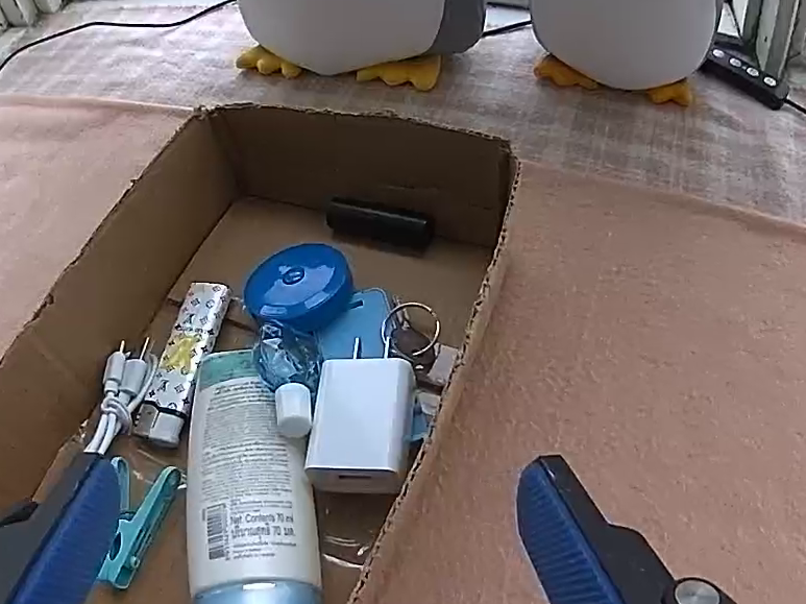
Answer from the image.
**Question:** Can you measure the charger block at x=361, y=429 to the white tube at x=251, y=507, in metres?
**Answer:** 0.05 metres

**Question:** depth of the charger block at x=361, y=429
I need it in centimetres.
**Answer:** 23 centimetres

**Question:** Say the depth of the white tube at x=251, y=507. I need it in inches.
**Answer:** 9 inches

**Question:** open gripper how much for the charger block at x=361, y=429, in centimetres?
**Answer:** 4 centimetres

